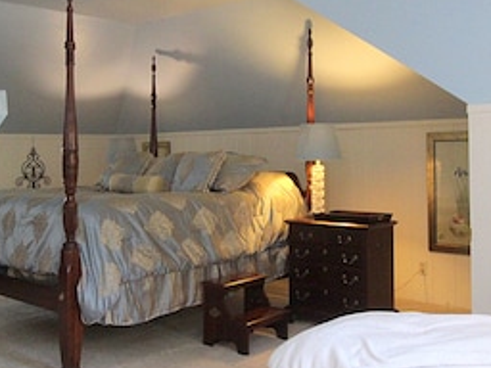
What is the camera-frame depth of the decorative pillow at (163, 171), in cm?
553.3
